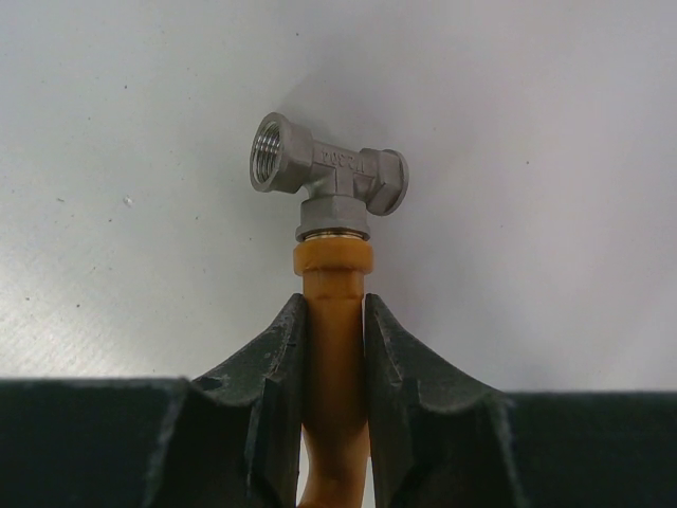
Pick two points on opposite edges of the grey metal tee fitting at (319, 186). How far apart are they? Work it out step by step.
Physical size: about 5.9 cm
Endpoints: (250, 164), (394, 211)
Size in pixels = sqrt((394 - 250)^2 + (211 - 164)^2) = 151 px
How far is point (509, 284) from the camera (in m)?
0.225
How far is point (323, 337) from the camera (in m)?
0.128
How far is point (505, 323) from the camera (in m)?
0.229
